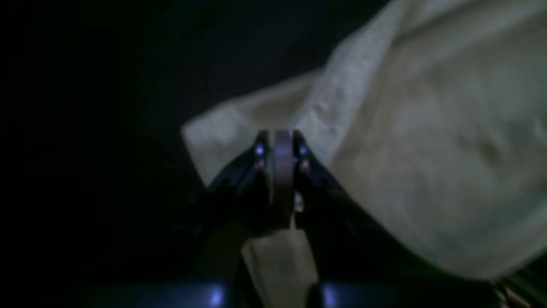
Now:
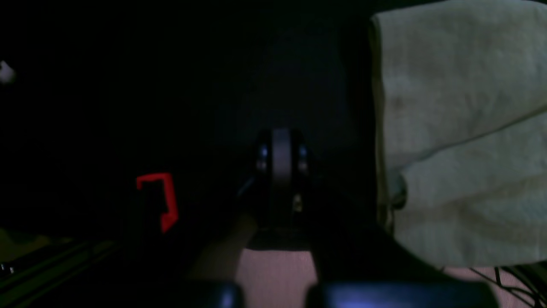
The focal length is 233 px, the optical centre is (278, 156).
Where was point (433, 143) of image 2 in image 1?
[286, 242]
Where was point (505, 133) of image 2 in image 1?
hidden
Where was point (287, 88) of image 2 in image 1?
[159, 225]
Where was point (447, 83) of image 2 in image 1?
hidden
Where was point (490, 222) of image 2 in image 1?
hidden
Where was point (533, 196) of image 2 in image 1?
hidden
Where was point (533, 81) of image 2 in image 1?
[342, 174]
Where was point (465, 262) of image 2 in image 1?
out of view
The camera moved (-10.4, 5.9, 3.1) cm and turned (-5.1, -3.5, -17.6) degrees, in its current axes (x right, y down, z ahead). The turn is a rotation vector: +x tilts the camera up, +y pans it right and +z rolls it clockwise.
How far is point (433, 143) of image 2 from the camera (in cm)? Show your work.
Same point in image 1: (286, 242)
Lens distortion: small
Corrected for the turn = (286, 242) rotated by (5.1, 3.5, 17.6) degrees = (277, 220)
Disparity in x = 277 - 433 = -156 px
Pixels from centre = 277 - 278 = -1 px
Depth = (focal length · move right - pixels from centre · move ahead) / disparity = (233 · (-10.4) - (-1) · 3.1) / (-156) = (-2423.2 - (-3.1)) / (-156) = -2420.1 / (-156) = 15.5 cm
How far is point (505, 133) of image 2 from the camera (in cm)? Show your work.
Same point in image 1: hidden, so can't triangulate
Depth ≈ 14.4 cm
